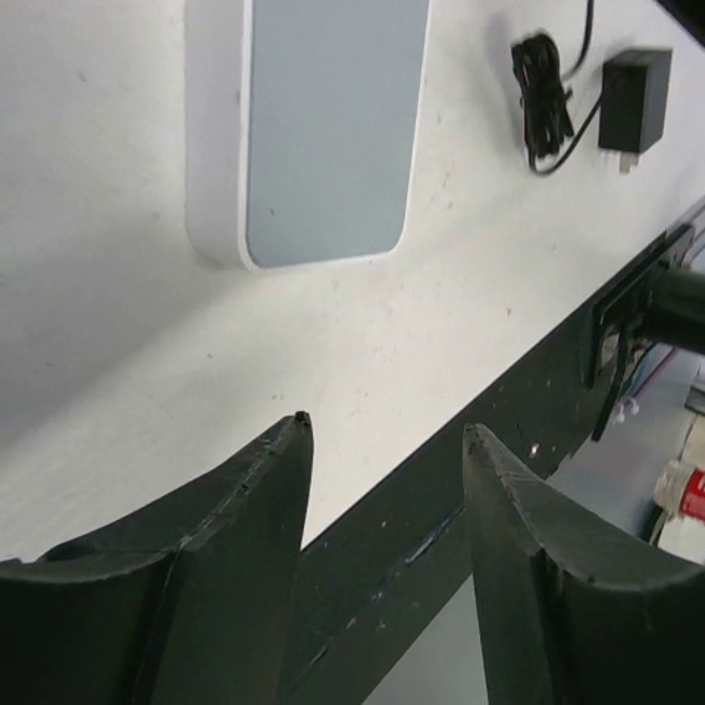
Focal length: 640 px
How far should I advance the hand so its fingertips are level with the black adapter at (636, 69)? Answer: The black adapter at (636, 69): 24.6 cm.
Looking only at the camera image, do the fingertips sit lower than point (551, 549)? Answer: No.
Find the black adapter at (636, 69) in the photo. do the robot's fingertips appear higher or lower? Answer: The robot's fingertips are lower in the photo.
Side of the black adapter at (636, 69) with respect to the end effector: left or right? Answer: Confirmed: right.
